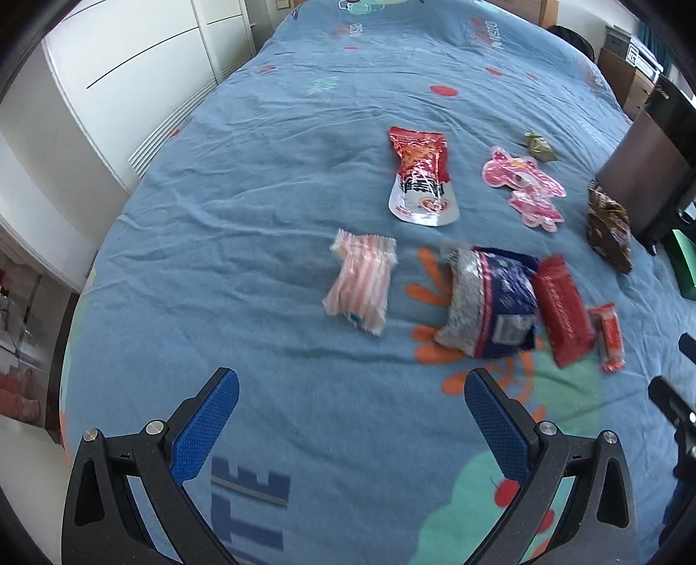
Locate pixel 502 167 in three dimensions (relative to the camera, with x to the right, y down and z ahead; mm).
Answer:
(163, -135, 227)

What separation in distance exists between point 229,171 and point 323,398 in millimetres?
266

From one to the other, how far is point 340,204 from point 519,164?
21.2 centimetres

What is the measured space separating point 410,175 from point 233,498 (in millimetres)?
297

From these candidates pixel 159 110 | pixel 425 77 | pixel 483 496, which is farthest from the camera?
pixel 159 110

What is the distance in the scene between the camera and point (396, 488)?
12.8cm

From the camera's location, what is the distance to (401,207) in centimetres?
20.7

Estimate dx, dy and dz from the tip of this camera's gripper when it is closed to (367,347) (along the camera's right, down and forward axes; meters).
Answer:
(0.012, 0.000, 0.039)

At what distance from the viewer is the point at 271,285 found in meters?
0.196

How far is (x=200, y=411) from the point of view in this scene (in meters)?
0.075

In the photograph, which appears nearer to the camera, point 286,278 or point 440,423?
point 440,423

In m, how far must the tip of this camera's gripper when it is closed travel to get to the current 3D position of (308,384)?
0.047

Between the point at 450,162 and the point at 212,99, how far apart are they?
51.1 centimetres

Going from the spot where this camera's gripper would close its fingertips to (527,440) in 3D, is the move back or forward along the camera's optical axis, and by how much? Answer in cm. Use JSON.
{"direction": "back", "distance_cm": 7.4}

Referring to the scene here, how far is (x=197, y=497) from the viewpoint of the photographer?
0.127 meters

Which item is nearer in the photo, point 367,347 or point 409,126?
point 367,347

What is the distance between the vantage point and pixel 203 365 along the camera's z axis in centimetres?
17.3

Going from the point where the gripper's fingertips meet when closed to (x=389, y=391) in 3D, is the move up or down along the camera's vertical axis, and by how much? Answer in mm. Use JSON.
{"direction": "down", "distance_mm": 26}

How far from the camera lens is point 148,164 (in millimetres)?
599

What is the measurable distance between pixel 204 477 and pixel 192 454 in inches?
4.60

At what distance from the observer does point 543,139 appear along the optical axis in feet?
0.766

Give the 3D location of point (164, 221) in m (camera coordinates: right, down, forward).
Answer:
(-0.213, -0.084, 0.245)

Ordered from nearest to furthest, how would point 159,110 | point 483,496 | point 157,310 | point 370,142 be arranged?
point 483,496, point 157,310, point 370,142, point 159,110

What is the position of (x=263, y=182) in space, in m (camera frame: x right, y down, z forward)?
(-0.088, -0.114, 0.247)

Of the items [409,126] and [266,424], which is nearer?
[266,424]

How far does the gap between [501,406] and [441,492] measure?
3.80 inches

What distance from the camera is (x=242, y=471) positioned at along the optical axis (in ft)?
0.451
